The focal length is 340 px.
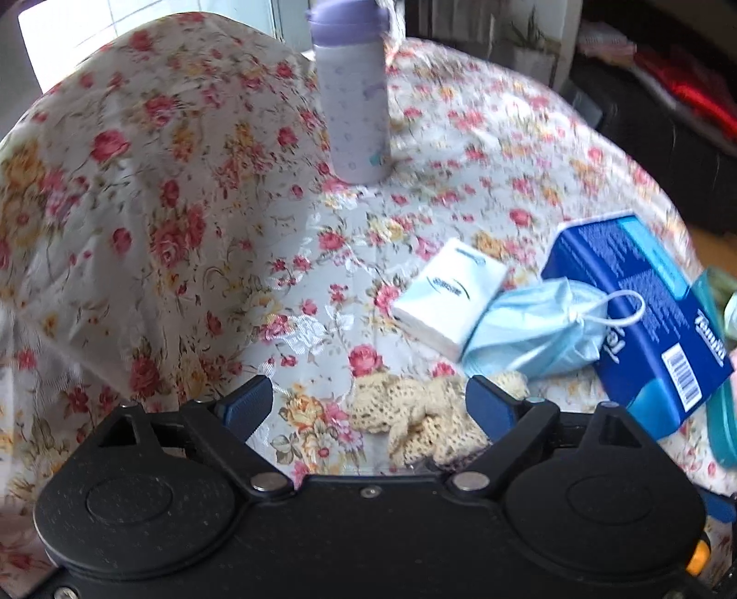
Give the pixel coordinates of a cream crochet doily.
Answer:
(413, 414)

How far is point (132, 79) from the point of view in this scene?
0.153 meters

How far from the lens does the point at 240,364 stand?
225 millimetres

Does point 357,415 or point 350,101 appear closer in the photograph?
point 357,415

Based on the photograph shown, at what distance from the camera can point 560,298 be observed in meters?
0.177

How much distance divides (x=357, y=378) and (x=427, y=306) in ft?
0.206

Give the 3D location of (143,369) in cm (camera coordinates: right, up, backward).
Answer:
(-12.2, -3.7, -15.3)

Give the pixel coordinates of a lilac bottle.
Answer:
(352,92)

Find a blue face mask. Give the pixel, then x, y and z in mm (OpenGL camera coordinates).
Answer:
(534, 326), at (91, -14, -177)

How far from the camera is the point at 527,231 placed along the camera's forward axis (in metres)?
0.283

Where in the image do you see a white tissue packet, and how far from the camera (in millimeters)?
(448, 294), 216 millimeters

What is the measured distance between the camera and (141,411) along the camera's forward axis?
3.16 inches

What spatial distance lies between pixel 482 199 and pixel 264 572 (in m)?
0.326

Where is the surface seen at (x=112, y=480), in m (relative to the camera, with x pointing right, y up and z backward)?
(-0.054, -0.038, -0.049)

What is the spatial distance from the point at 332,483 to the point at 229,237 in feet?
0.756

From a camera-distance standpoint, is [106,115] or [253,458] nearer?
[253,458]

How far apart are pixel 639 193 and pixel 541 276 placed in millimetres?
254

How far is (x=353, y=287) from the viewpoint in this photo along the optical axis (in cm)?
25.7

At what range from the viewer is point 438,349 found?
8.62 inches

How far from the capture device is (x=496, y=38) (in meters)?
0.655
